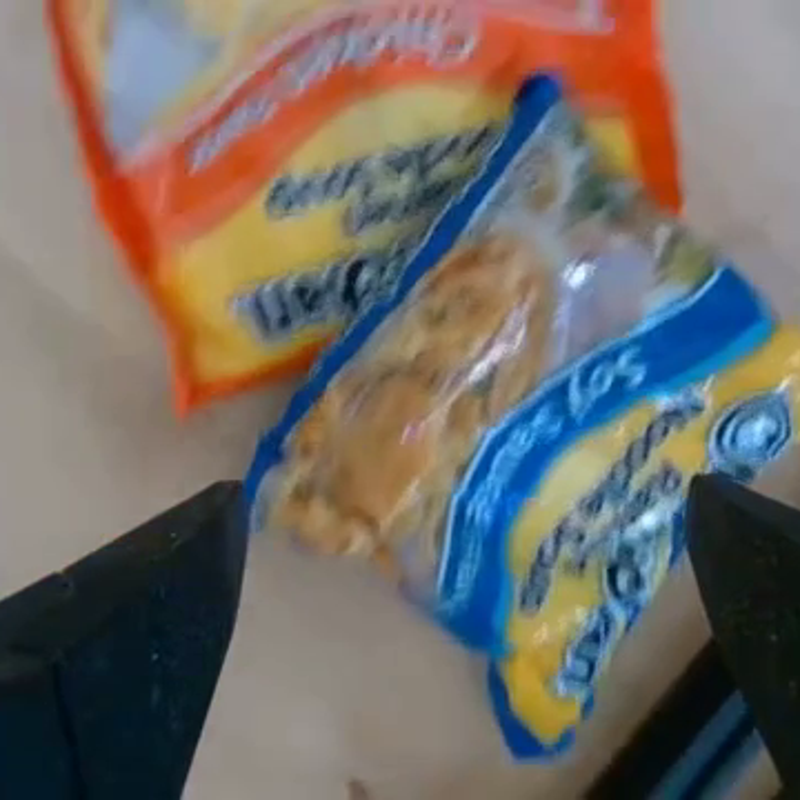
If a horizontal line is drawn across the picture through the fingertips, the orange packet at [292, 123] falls above it.
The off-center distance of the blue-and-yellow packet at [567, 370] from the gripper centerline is 27 mm right.
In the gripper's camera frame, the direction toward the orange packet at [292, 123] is up.
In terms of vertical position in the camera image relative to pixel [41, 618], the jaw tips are further up.
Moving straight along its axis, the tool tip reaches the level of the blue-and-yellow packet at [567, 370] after 57 mm.
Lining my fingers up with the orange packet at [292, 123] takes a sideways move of 34 mm left.
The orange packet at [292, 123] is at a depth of 158 mm.
